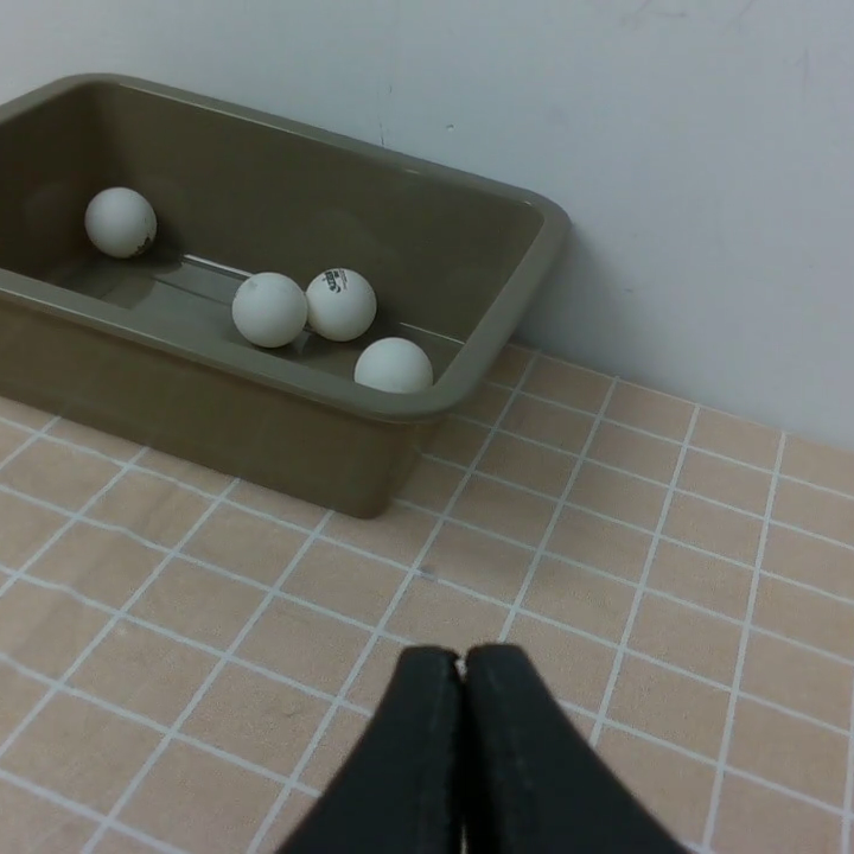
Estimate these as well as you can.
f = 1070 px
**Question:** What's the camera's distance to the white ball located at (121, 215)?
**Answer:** Its depth is about 61.4 centimetres.

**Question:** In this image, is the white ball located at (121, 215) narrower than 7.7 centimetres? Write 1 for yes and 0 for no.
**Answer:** 1

